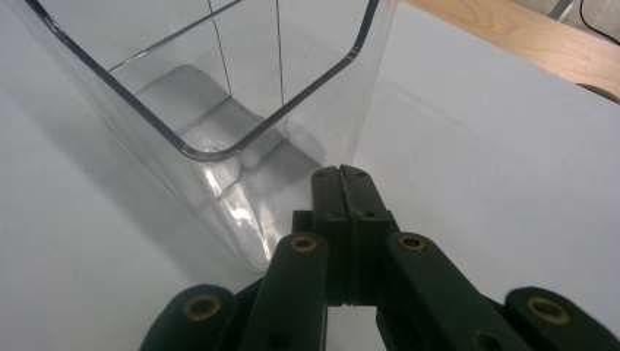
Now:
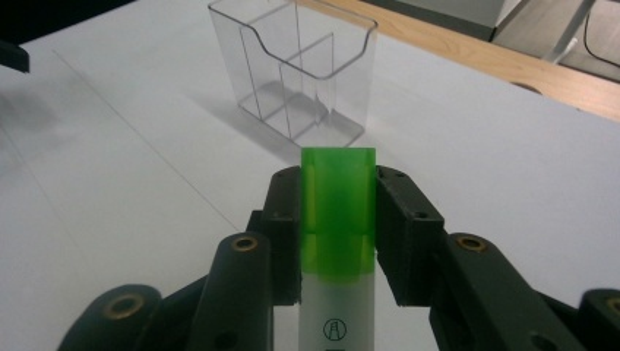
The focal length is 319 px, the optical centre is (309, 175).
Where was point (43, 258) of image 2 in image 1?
out of view
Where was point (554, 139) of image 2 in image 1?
out of view
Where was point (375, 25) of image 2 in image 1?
out of view
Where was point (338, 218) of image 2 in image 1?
moved
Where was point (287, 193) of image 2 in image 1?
on the gripper
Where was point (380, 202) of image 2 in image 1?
on the gripper
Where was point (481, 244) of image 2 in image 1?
on the gripper
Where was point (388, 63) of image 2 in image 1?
[387, 42]
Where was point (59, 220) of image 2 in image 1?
out of view
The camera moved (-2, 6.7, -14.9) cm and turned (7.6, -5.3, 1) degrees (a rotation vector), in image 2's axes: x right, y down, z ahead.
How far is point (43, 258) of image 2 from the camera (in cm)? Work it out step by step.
Same point in image 1: out of view, so can't triangulate
Depth by eye ~ 23.6 cm
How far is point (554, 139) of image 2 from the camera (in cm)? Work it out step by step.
Same point in image 1: out of view, so can't triangulate
Depth by eye ~ 27.8 cm
